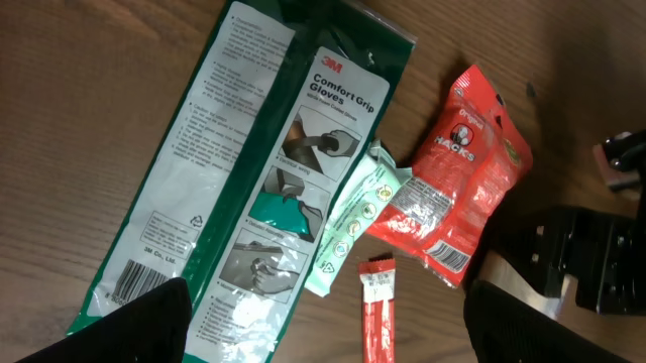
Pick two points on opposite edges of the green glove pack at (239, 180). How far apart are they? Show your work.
Physical span ≈ 12.7 cm
Edges: (161, 143), (325, 221)
Apparent span = √((325 − 161)² + (221 − 143)²) = 182 px
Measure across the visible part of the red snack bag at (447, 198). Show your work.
Physical span ≈ 15.4 cm
Edges: (413, 254), (504, 106)
Apparent span = √((504 − 413)² + (254 − 106)²) = 174 px
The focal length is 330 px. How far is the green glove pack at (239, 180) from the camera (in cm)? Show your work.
Depth = focal length × physical span ÷ apparent span = 330 × 12.7 ÷ 182 = 23.0 cm
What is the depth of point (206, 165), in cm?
22.9
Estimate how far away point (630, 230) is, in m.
0.220
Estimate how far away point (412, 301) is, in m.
0.307
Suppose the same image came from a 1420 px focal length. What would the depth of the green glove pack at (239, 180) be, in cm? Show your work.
Depth = focal length × physical span ÷ apparent span = 1420 × 12.7 ÷ 182 = 99.1 cm
